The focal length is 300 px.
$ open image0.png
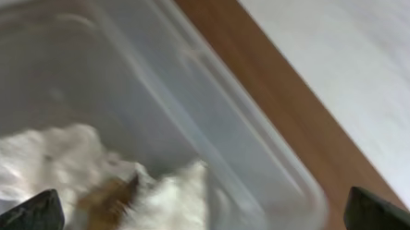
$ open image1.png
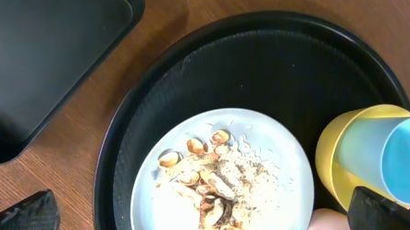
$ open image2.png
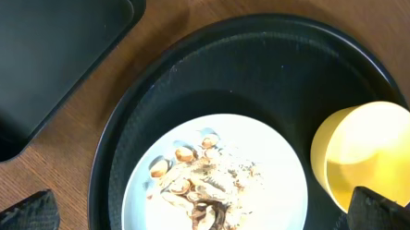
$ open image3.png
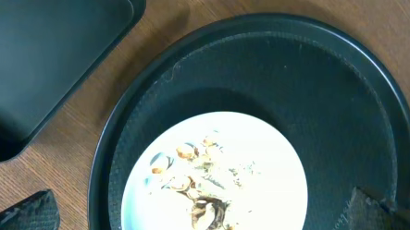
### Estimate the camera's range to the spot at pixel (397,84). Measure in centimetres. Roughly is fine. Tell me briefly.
That's 33 centimeters.

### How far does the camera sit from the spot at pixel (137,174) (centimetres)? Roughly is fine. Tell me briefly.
It's about 29 centimeters away.

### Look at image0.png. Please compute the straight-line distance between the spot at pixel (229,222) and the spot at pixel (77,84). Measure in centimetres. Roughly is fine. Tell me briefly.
The distance is about 20 centimeters.

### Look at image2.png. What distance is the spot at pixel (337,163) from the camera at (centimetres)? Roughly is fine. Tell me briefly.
34 centimeters.

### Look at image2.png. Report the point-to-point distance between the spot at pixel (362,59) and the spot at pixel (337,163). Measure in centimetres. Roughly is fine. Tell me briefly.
12 centimeters

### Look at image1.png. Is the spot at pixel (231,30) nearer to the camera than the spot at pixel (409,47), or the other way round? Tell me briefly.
It's the spot at pixel (231,30).

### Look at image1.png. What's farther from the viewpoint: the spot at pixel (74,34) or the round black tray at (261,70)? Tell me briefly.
It's the round black tray at (261,70).

